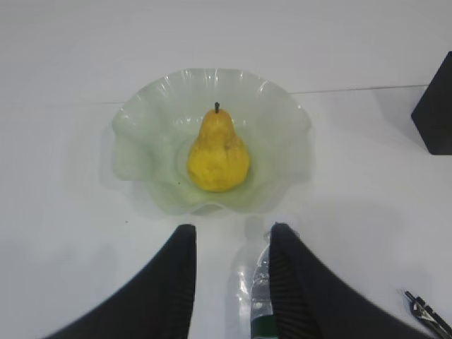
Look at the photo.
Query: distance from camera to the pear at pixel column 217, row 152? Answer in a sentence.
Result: The pear at pixel column 217, row 152 is at a depth of 34.5 cm.
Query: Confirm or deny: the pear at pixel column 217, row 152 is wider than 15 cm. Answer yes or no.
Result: no
